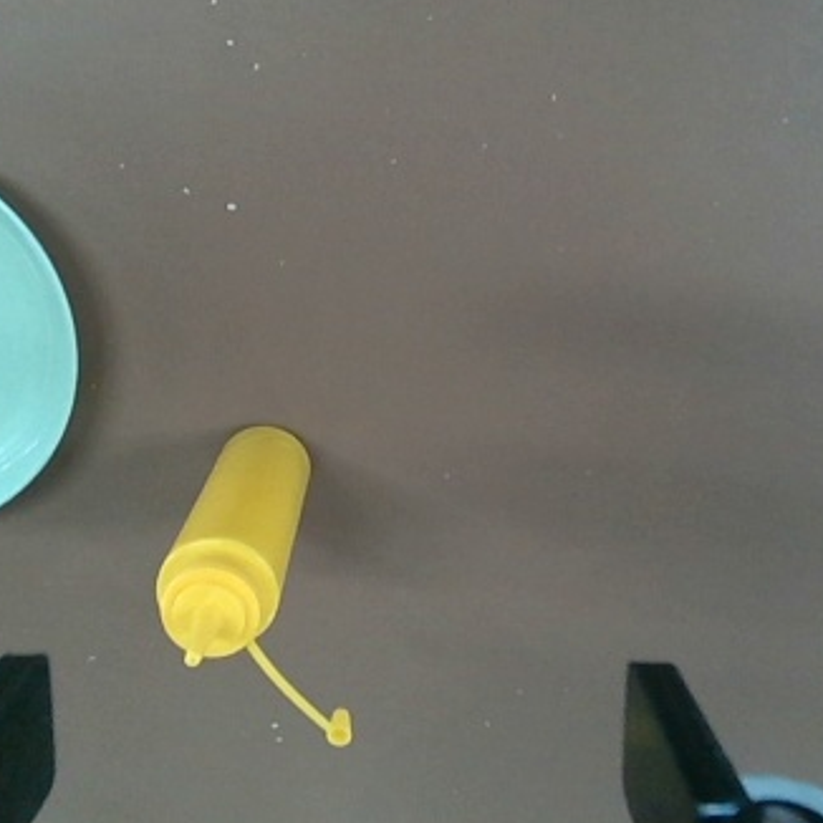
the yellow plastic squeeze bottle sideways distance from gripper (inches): 2.4 to the left
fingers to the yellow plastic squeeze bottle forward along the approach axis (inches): 7.6
